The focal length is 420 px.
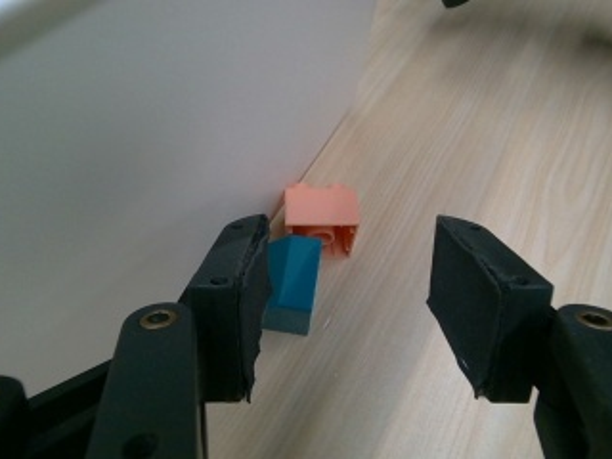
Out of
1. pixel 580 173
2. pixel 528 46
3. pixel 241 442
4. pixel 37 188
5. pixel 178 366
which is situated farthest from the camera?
pixel 528 46

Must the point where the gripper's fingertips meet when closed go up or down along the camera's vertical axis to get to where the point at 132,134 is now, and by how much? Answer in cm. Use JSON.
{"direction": "up", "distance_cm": 3.0}

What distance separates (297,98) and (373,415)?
0.443 ft

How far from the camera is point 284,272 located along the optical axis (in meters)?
0.164

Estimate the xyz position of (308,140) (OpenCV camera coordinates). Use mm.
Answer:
(2, -45, 210)

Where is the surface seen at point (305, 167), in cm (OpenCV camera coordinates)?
(0.0, -3.3, 22.2)

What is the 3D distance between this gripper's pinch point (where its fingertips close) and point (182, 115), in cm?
6.0

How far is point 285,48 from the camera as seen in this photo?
15.0cm

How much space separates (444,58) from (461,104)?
4.6 centimetres

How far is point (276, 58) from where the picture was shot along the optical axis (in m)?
0.146

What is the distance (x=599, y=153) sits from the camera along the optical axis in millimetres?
245

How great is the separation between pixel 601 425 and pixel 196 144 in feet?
0.372

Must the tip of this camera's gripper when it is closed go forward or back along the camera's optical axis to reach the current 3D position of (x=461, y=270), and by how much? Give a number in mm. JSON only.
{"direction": "back", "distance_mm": 28}

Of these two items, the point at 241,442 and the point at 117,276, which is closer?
the point at 117,276

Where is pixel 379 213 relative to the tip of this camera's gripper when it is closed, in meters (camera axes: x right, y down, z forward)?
(0.026, -0.016, 0.104)

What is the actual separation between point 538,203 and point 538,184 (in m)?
0.014

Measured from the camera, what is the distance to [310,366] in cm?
17.6

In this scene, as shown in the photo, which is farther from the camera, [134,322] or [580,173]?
[580,173]

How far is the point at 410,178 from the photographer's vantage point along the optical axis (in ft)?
0.756

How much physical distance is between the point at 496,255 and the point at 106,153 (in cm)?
8.7

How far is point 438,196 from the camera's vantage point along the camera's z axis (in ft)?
0.738

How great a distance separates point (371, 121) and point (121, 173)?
0.180m

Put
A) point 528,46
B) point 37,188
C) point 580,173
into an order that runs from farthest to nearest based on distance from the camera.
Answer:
1. point 528,46
2. point 580,173
3. point 37,188

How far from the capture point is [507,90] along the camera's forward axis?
0.893ft

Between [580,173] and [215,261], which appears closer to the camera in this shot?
[215,261]

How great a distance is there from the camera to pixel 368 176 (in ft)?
0.754

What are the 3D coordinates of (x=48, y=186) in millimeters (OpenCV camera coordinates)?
(-52, -9, 86)
